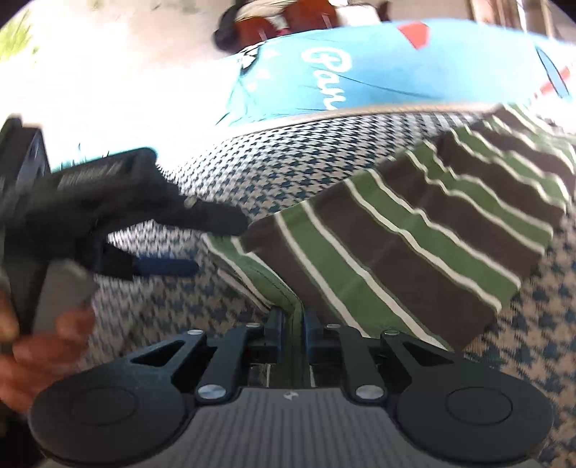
- point (385, 187) distance from viewpoint: 26 cm
- d_depth(the striped garment at (396, 230), point (328, 364)): 14 cm
- point (260, 336) depth: 9 cm
- depth reading for point (468, 262): 18 cm
- depth to point (266, 39): 136 cm
